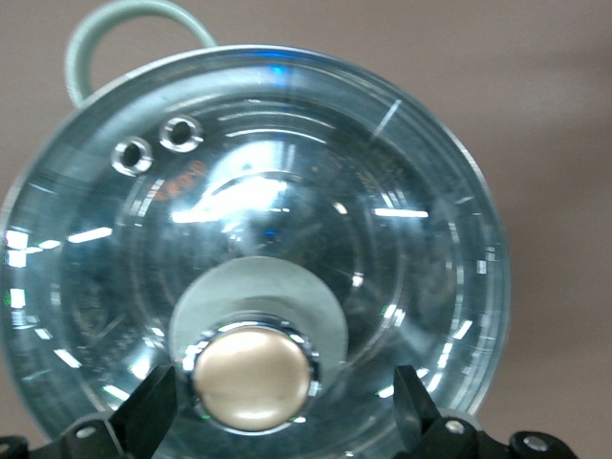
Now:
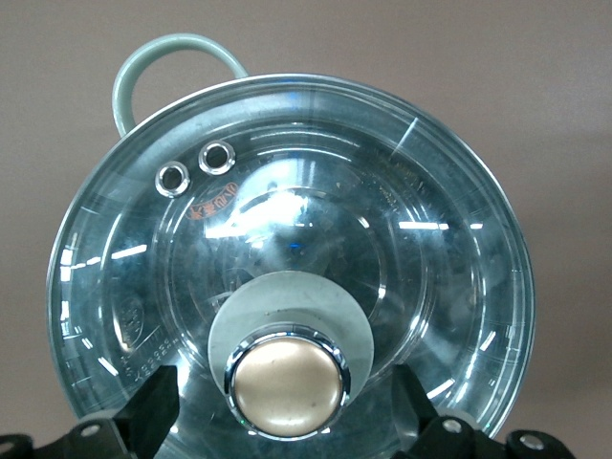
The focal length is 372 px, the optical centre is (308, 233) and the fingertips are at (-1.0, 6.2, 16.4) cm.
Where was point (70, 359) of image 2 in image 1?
[23, 350]
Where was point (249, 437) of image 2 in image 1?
[216, 429]
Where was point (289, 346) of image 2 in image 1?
[256, 336]
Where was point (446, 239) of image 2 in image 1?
[423, 226]
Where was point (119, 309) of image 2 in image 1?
[78, 296]
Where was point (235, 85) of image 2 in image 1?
[203, 56]
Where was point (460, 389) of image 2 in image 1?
[433, 379]
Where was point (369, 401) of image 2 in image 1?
[340, 391]
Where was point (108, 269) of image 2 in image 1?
[64, 253]
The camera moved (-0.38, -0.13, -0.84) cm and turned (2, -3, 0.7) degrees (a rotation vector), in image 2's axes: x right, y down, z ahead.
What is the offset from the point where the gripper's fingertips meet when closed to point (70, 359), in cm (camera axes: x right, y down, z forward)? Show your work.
Same point in image 1: (23, 350)
Lens distortion: small
Corrected for the turn = (23, 350) rotated by (-2, 3, -0.7) degrees = (51, 363)
Disparity in x = 51 - 70 = -19 px
Pixels from centre = 51 - 308 = -257 px
Depth = (focal length * move right - pixels from centre * move ahead) / disparity = (372 * (-0.38) - (-257) * (-0.84)) / (-19) = (-141.36 - 215.88) / (-19) = -357.24 / (-19) = 18.8 cm
Right of the camera: about -12.2 cm
Down from the camera: about 6.4 cm
From the fingertips = (right, down, depth) - fingertips = (-12.2, 6.4, 18.8) - (-1.0, 6.2, 16.4) = (-11.2, 0.2, 2.4) cm
Would closing now pinch that exact spot? no
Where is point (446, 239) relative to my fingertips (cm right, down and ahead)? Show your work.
Same point in image 1: (423, 226)
Lens distortion: small
Corrected for the turn = (423, 226) rotated by (-2, 3, -0.7) degrees = (445, 237)
Disparity in y = 237 - 239 = -2 px, too small to triangulate
Depth: about 19.3 cm
Right of the camera = (x - centre x) * depth / focal length = (446 - 308) * 19.3 / 372 = 7.2 cm
Down from the camera = (y - centre y) * depth / focal length = (239 - 233) * 19.3 / 372 = 0.3 cm
From the fingertips = (right, down, depth) - fingertips = (7.2, 0.3, 19.3) - (-1.0, 6.2, 16.4) = (8.2, -5.9, 2.9) cm
Would closing now pinch that exact spot? no
